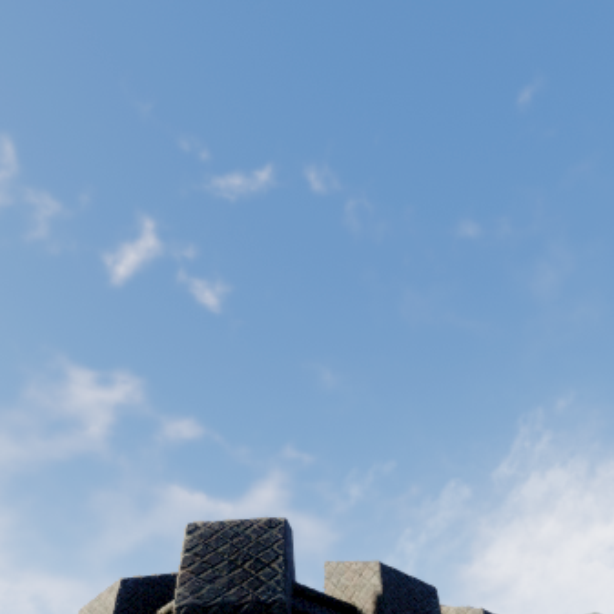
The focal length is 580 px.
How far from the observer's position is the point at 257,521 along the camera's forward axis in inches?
288

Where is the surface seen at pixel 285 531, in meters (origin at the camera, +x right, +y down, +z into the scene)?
(-0.28, 3.20, 7.19)

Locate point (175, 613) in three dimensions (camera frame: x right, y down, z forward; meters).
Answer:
(-1.57, 3.88, 6.37)

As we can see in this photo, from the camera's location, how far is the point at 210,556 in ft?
22.7

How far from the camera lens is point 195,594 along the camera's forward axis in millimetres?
6508

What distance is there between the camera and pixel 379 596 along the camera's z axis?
7.64 m

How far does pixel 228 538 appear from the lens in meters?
7.13

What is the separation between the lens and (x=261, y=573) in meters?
6.69

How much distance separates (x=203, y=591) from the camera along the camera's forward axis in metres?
6.54

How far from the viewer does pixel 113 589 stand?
8124 mm
